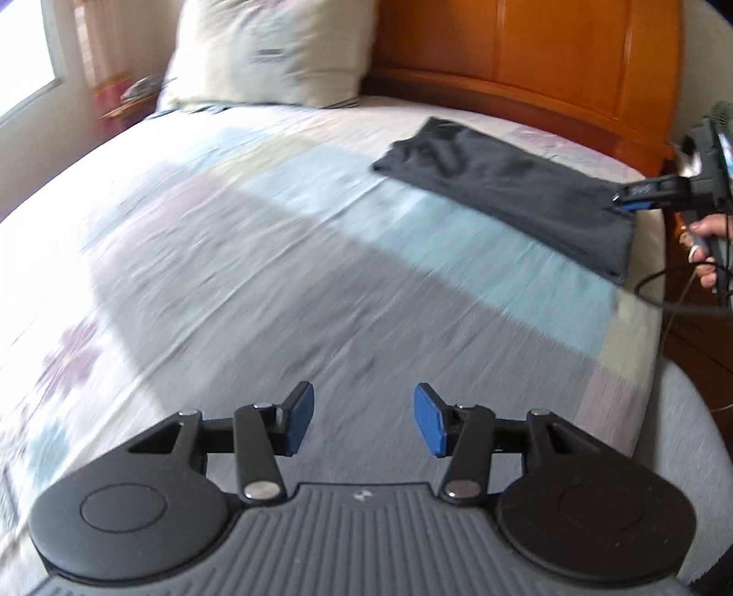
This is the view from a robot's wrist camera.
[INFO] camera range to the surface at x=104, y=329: 24 centimetres.
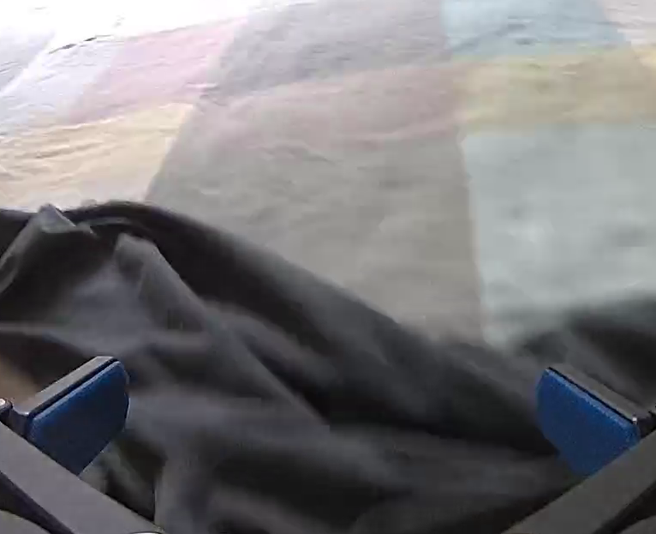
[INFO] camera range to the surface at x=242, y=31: 70 centimetres.
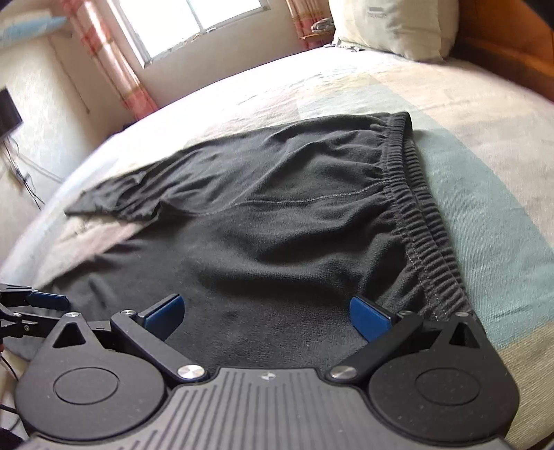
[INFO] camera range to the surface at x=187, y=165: 39 centimetres.
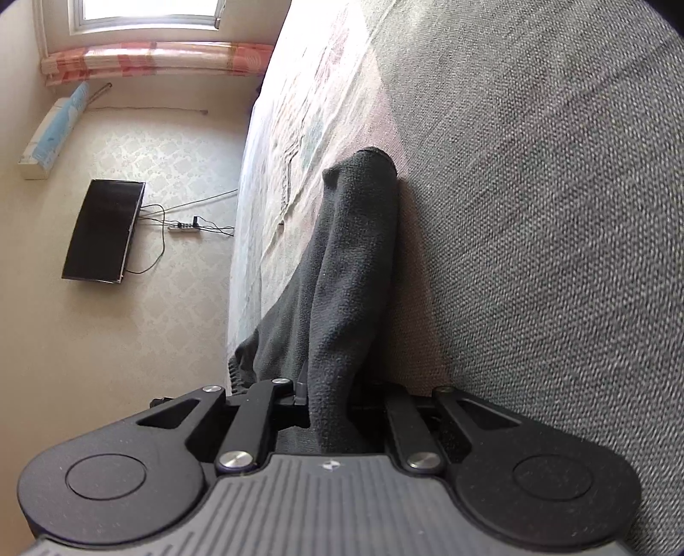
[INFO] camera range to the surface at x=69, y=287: 146 centimetres.
